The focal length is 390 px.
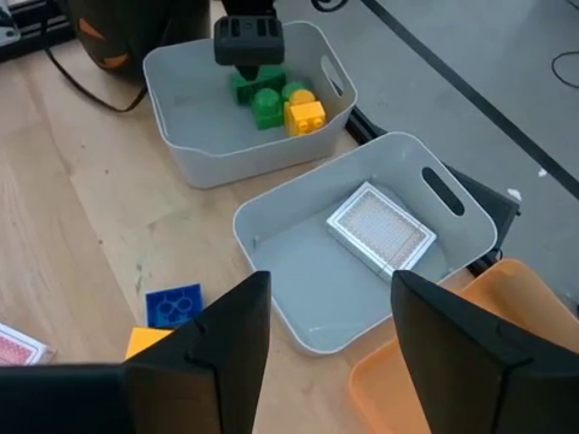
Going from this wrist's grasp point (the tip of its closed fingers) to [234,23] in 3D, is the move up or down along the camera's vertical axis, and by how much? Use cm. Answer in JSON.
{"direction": "up", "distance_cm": 17.5}

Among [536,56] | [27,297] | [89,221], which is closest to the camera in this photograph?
[27,297]

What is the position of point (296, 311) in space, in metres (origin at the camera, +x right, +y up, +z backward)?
(0.006, -0.088, -0.360)

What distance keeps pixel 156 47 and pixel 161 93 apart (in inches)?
2.01

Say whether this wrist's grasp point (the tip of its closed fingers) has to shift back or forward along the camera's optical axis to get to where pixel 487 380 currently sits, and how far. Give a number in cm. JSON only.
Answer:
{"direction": "back", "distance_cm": 4.8}

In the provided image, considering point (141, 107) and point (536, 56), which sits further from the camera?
point (536, 56)

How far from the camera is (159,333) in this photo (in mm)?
319

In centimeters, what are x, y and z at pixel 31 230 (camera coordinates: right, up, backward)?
(-25.7, -1.4, -38.7)

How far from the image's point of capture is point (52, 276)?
0.367m

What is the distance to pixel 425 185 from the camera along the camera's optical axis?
0.375 meters

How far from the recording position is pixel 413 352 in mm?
89

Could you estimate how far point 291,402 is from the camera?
1.072ft

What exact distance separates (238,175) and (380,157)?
0.147 m

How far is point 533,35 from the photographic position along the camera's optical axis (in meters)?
1.929

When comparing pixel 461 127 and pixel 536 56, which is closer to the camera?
pixel 461 127

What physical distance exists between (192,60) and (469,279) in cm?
36.7

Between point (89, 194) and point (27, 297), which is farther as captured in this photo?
point (89, 194)

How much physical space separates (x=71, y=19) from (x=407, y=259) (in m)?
0.419

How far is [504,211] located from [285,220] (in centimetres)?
64.6

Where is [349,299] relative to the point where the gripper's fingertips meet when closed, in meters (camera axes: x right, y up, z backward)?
(0.045, -0.059, -0.259)

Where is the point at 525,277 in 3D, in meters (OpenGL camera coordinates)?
(0.199, -0.051, -0.325)

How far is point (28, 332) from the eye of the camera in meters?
0.342

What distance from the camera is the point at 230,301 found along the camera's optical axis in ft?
0.270

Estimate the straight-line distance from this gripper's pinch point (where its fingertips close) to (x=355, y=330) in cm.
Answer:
26.3

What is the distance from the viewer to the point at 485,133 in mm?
1592

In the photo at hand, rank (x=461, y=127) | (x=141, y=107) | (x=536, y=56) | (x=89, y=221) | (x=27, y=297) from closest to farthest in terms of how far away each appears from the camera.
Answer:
1. (x=27, y=297)
2. (x=89, y=221)
3. (x=141, y=107)
4. (x=461, y=127)
5. (x=536, y=56)

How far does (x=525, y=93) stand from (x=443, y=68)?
14.80 inches
